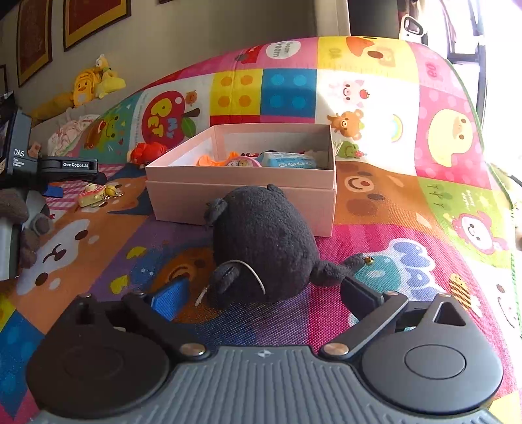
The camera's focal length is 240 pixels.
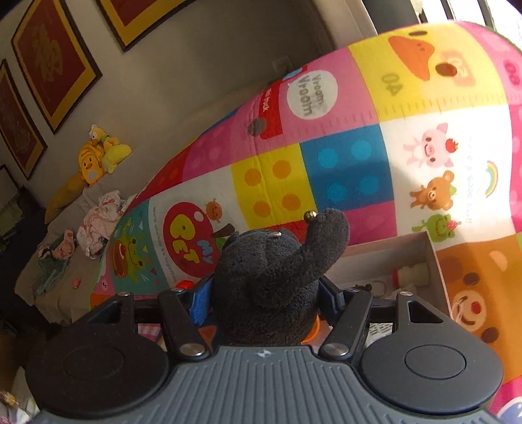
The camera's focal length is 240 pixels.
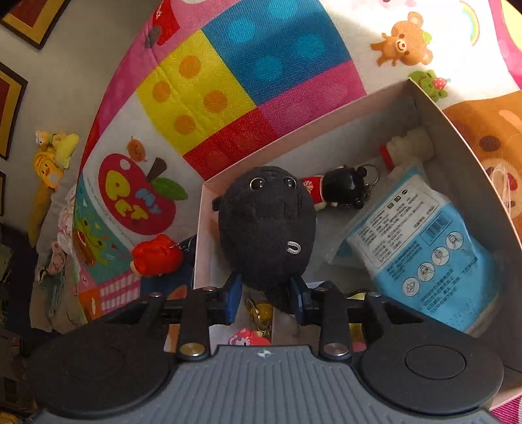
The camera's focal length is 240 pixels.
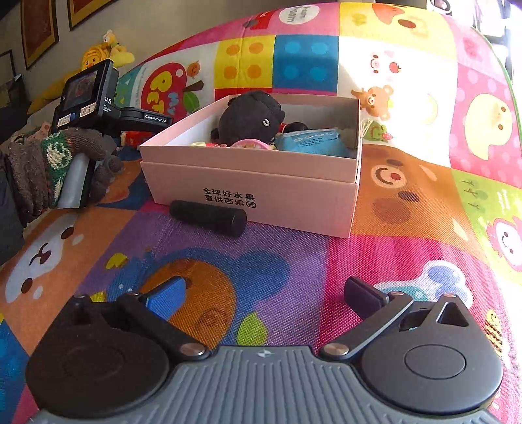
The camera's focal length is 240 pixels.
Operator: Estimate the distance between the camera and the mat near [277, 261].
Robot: 177 mm
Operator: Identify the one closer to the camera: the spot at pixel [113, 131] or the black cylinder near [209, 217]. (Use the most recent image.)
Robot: The black cylinder near [209, 217]
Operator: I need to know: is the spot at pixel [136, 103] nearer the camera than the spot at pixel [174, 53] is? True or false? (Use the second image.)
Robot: False
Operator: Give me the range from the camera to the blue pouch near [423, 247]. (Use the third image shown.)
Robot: 103 mm
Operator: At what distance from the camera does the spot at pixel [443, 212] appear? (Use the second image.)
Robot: 261 mm
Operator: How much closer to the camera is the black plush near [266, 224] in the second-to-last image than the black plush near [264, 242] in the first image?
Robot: 28 mm
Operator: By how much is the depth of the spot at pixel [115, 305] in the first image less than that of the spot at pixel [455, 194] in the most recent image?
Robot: 185 mm
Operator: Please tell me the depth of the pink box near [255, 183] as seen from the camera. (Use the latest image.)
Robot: 181 mm
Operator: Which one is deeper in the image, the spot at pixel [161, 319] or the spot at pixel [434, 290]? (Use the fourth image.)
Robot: The spot at pixel [434, 290]
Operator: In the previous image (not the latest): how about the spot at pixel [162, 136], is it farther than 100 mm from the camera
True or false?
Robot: True
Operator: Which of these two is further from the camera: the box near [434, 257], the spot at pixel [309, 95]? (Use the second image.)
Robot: The spot at pixel [309, 95]
